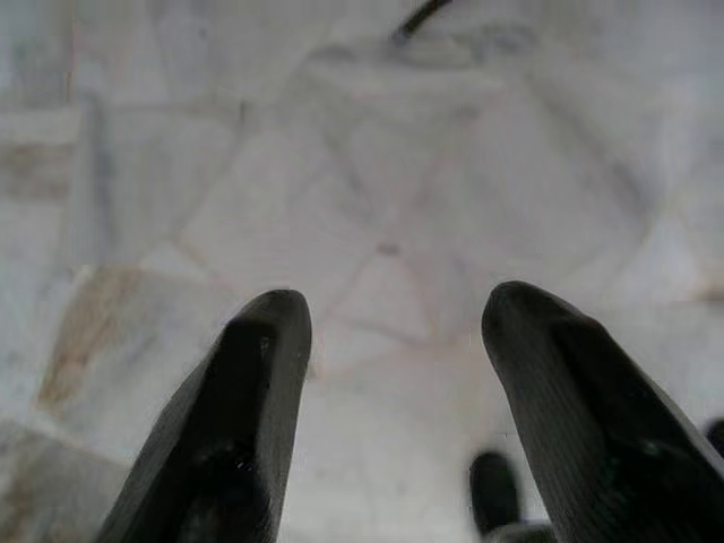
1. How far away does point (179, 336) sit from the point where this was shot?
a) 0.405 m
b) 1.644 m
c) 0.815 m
c)
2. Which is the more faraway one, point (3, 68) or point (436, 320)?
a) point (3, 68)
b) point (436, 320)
a)
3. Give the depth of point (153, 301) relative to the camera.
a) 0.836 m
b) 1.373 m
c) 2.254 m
a)
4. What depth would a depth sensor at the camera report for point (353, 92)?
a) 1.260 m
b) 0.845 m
b)
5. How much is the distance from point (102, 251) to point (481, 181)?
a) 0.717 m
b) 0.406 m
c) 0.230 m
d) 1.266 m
a)
